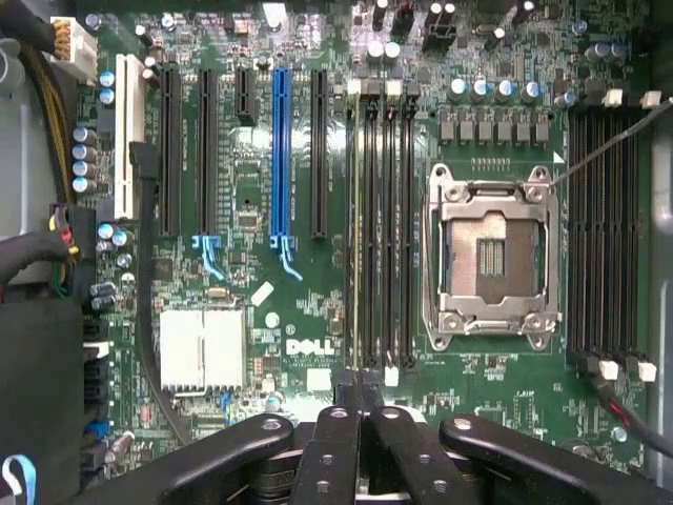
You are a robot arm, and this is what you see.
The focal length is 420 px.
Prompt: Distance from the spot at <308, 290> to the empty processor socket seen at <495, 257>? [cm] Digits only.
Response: 10.5

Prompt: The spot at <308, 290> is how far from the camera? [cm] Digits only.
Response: 23.0

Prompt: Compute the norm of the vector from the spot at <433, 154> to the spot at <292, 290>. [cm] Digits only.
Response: 10.9

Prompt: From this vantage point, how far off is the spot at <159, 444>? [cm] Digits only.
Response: 23.0

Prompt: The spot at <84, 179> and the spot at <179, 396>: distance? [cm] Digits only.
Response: 12.8

